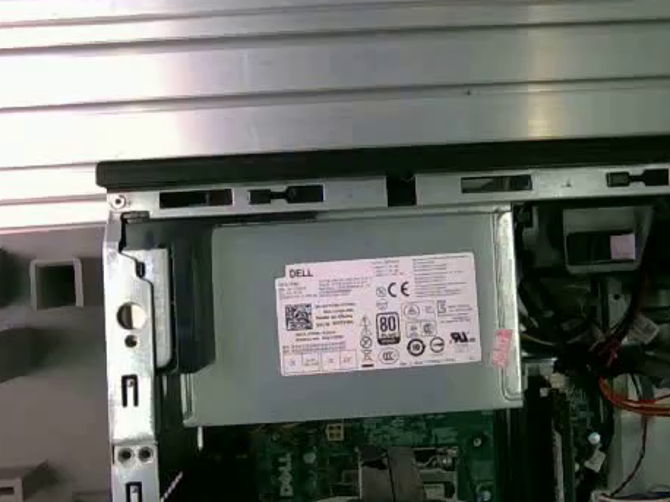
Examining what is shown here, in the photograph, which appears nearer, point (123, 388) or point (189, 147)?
point (123, 388)

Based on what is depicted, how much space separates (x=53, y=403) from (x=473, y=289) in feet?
0.960

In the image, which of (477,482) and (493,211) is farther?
(477,482)

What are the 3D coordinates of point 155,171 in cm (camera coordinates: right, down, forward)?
(-6.5, -2.9, 21.3)

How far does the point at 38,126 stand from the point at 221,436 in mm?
235

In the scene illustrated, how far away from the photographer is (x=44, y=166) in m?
0.385

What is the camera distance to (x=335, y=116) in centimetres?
38.4

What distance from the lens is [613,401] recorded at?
1.098ft

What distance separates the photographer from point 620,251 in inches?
8.88

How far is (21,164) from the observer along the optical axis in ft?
1.264

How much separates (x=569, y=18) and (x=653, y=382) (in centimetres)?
24.3

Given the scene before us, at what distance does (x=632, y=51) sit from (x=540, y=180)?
238 millimetres

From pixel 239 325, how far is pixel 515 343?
10.7 centimetres

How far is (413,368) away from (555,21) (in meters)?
0.285

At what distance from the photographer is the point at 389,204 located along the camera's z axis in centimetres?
21.5

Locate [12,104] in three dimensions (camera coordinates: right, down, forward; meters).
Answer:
(-0.214, -0.097, 0.386)

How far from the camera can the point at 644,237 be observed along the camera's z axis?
8.77 inches

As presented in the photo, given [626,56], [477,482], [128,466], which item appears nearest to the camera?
[128,466]

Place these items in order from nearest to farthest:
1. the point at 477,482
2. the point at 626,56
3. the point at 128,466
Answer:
the point at 128,466 < the point at 477,482 < the point at 626,56

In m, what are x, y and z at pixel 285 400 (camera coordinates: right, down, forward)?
(-0.019, 0.057, 0.222)

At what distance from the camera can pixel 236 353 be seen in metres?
0.222

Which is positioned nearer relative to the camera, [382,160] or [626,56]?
[382,160]

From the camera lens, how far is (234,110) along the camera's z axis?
0.385 meters
